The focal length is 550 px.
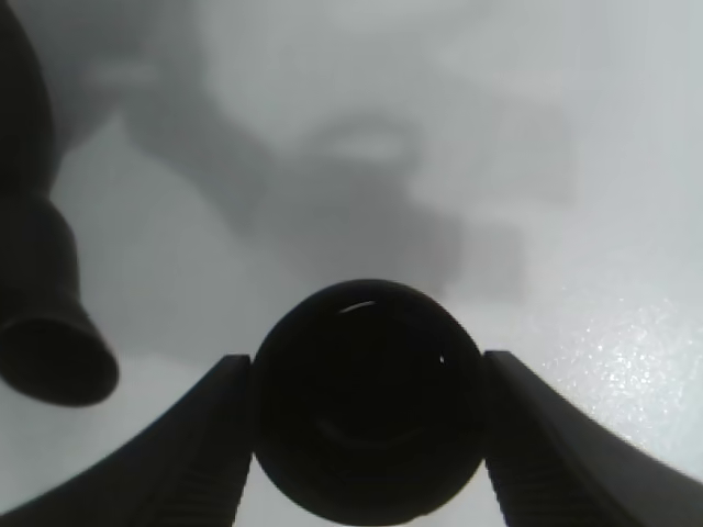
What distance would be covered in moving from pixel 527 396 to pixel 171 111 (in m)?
0.138

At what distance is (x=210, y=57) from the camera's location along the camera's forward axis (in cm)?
17.3

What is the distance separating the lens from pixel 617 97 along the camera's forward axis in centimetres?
16.6

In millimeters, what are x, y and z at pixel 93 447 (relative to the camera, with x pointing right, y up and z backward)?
(-88, -69, -189)

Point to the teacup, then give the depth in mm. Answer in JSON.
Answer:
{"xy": [368, 412], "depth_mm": 141}

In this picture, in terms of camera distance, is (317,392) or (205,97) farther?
(205,97)

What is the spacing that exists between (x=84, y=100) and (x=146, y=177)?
3.1cm

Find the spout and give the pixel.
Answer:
[49, 351]

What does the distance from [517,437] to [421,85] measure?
11.6cm

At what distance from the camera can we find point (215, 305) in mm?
182

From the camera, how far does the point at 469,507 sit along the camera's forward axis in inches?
3.87

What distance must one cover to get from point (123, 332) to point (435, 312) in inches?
4.31

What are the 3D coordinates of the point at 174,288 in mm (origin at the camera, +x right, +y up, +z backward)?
(-59, -14, -183)

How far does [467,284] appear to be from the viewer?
176 mm

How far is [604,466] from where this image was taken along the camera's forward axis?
0.243 ft

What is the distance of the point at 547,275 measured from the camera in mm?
175

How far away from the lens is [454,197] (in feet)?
0.569

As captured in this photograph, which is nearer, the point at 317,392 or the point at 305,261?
the point at 317,392
